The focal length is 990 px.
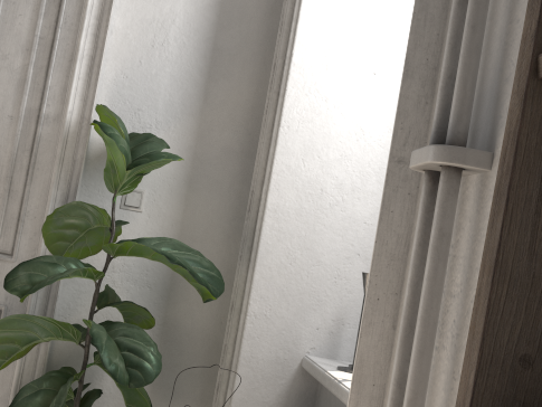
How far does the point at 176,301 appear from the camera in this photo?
349 centimetres

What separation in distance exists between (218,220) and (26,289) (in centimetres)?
83

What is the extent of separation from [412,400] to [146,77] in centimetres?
264

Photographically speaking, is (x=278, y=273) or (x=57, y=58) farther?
(x=57, y=58)

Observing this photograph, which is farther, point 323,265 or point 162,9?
point 162,9

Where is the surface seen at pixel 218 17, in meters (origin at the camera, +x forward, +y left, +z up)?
(3.54, 0.19, 0.67)

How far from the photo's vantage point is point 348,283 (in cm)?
319

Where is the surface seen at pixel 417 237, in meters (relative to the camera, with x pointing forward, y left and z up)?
(1.09, -0.16, -0.04)

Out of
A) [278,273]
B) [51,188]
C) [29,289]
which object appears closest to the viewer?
[29,289]

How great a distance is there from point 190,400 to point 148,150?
921mm

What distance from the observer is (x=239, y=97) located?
3539 mm

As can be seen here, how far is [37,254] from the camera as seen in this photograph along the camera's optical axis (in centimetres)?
343

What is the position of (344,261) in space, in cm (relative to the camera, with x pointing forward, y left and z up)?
(319, -24, -18)

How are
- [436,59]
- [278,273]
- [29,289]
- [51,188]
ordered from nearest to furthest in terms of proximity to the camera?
1. [436,59]
2. [29,289]
3. [278,273]
4. [51,188]

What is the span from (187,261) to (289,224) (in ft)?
1.16

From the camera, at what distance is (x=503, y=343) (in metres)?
0.63

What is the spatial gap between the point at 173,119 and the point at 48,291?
0.74 meters

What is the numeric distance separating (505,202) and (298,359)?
258cm

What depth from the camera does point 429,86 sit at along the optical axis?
50.9 inches

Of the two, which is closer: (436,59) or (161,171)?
(436,59)

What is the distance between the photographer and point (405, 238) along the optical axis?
1.28m

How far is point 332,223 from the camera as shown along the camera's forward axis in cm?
319

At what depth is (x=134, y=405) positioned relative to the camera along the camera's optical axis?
316 cm
